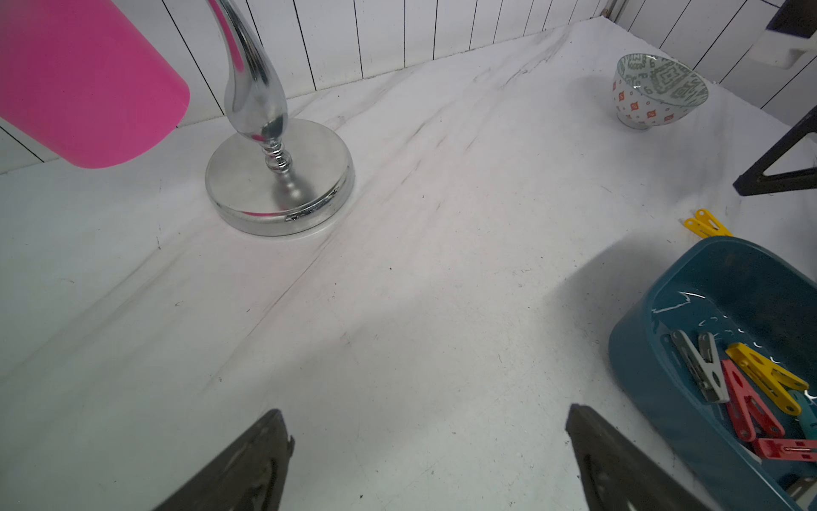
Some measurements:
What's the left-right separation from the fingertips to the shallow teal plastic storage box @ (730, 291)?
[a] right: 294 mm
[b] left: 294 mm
[a]

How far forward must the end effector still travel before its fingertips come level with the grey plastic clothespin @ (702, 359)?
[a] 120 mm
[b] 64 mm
[a]

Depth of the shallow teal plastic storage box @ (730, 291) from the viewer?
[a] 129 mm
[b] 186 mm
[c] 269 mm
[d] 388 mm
[c]

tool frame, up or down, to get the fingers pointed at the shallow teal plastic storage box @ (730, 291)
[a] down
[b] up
[a]

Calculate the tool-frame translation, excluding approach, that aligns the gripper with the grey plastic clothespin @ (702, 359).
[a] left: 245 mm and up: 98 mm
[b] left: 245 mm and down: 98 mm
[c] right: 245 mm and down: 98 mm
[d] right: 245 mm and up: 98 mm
[c]

